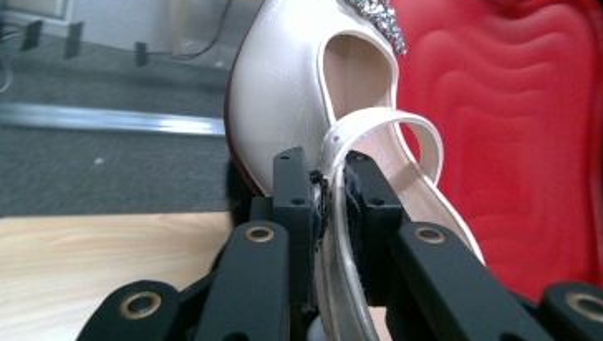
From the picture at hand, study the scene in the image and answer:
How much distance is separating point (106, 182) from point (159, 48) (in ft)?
2.330

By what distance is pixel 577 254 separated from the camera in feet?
1.048

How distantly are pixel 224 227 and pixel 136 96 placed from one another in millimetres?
1055

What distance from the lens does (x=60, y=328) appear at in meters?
0.397

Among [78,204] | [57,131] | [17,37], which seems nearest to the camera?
[78,204]

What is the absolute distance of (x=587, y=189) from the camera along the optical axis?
1.073 feet

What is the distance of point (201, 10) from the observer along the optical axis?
5.004 feet

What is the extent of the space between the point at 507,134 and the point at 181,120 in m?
1.313

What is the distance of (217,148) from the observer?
56.07 inches

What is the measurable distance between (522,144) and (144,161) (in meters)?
1.213

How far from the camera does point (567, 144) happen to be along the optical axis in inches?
12.48

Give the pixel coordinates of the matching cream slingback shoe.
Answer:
[307,100]

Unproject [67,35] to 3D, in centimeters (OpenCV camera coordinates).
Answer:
(-93.5, -53.9, 138.6)

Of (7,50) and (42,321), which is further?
(7,50)

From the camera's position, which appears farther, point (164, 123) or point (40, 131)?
point (164, 123)

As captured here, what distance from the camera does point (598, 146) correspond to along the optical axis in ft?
1.070

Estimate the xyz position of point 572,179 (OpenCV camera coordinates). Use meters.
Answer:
(0.235, 0.008, 0.321)

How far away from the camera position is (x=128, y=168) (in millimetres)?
1217
